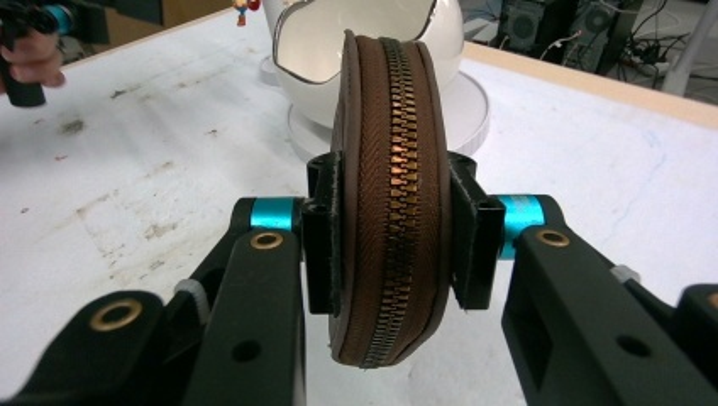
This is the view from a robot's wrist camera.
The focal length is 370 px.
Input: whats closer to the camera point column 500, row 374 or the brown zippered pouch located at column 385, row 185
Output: It's the brown zippered pouch located at column 385, row 185.
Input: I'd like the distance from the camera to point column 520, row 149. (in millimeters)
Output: Maybe 271 millimeters.
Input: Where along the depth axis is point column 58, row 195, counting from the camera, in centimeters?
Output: It's 29 centimeters away.
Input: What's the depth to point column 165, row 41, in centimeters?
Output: 51 centimeters from the camera.
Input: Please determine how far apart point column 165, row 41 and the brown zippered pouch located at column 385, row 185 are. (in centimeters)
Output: About 56 centimeters apart.
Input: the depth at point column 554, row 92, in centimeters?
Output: The depth is 32 centimeters.
